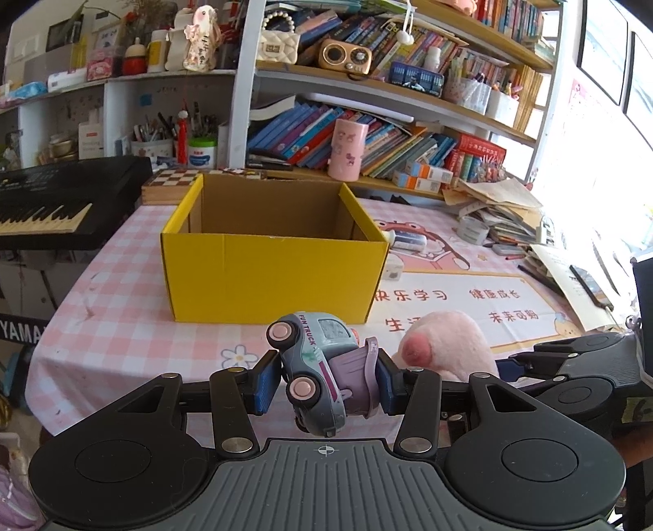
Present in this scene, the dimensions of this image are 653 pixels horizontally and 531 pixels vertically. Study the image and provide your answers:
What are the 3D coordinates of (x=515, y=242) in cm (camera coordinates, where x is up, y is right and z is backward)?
(10.8, 52.7, -73.5)

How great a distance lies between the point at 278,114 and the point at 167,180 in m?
0.354

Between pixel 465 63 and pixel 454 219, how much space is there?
0.488 meters

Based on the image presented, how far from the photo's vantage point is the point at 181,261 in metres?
0.282

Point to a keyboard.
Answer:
[45,208]

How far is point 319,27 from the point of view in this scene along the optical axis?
1.921 ft

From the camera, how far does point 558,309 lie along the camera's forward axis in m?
0.519

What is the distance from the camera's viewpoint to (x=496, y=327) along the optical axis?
427 mm

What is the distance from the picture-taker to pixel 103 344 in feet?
0.886

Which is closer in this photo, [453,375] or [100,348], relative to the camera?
[453,375]

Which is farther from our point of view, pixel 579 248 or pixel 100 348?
pixel 579 248

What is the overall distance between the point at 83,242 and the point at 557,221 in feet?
5.623

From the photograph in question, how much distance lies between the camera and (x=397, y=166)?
86.2 centimetres

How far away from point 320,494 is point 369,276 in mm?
302

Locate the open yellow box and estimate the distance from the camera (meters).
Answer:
[269,274], 0.311 meters

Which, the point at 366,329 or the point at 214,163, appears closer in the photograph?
the point at 366,329

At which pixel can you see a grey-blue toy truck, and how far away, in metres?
[314,364], 0.121 metres

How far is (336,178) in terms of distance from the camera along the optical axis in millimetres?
786

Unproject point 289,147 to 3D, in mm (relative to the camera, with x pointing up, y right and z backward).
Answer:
(371, -105, -784)

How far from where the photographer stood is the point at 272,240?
0.949ft
